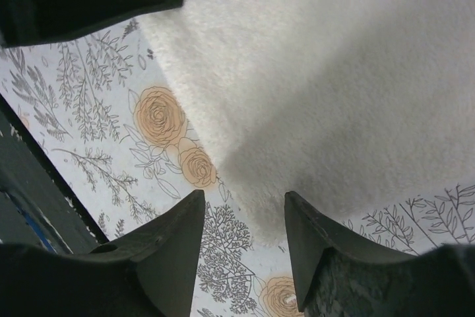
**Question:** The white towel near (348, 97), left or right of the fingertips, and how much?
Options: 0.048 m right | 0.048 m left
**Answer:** 0.048 m right

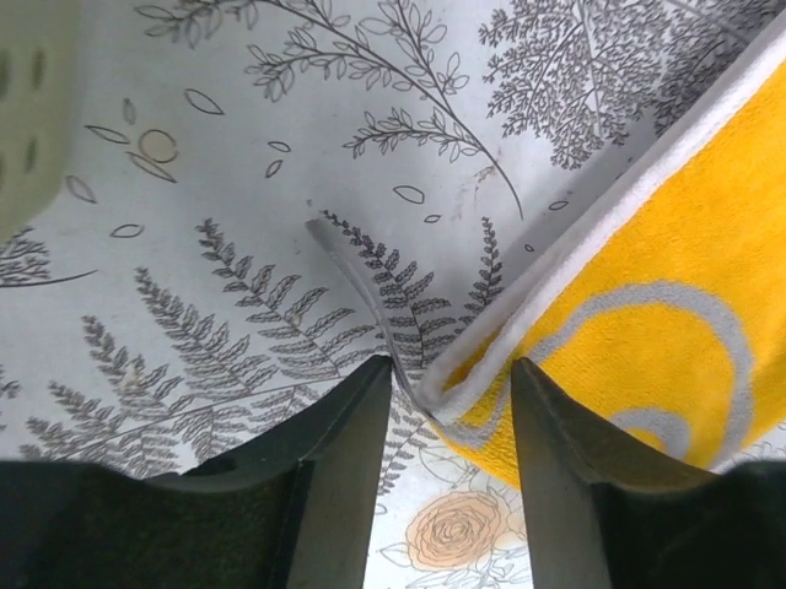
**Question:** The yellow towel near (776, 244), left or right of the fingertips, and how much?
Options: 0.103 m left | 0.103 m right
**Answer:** 0.103 m right

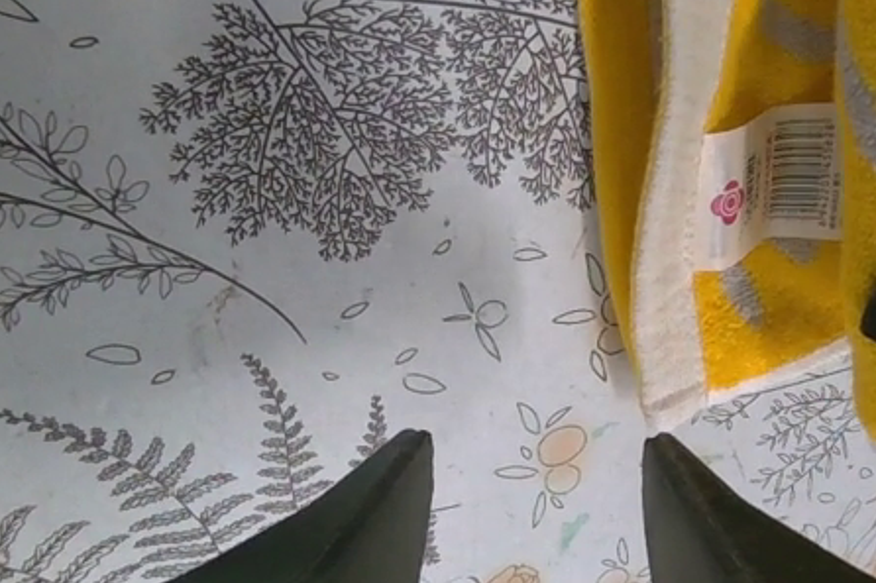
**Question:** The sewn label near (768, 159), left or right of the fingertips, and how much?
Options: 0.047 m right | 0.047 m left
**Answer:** 0.047 m right

